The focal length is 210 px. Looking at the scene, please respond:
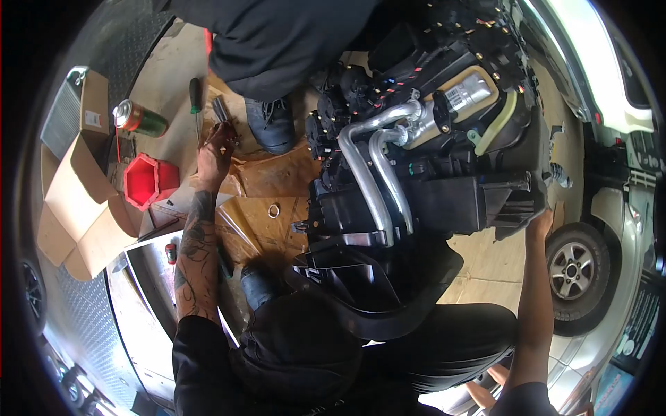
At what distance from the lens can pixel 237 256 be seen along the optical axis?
54.0cm

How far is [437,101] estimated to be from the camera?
0.207 meters

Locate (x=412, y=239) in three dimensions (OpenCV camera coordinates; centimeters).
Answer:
(8.1, 2.4, 24.8)

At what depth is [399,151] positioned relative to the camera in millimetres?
289

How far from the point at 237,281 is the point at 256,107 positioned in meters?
0.474

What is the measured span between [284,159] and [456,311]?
0.533 metres

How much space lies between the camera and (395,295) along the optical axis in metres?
0.181

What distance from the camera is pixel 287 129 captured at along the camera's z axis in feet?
1.544

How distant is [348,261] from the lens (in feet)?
0.719

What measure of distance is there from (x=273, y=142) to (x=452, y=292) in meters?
0.919

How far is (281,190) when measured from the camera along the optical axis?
0.546m

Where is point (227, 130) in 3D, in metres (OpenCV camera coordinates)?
(-0.300, -0.228, 0.451)

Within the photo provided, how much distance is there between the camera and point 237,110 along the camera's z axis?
46.3 centimetres

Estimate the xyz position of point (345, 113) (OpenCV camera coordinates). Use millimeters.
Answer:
(1, -157, 287)

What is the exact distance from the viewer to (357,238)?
230 millimetres
